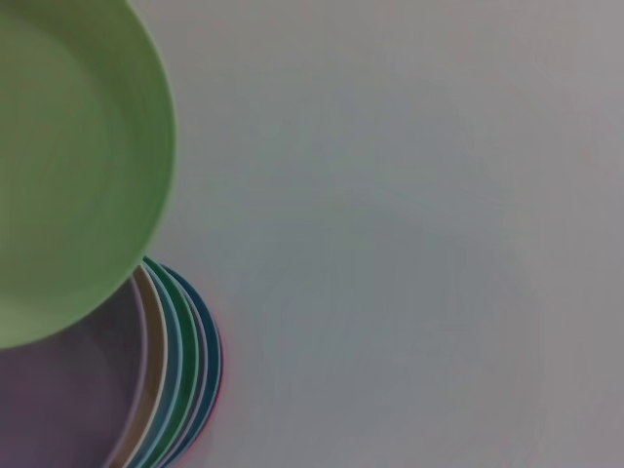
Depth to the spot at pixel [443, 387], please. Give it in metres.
0.498 metres.
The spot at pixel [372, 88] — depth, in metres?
0.571 metres.
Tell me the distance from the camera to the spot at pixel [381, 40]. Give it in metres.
0.582 metres.
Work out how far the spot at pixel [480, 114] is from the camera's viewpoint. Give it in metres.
0.549 metres.
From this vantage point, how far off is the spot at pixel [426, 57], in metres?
0.571 metres.
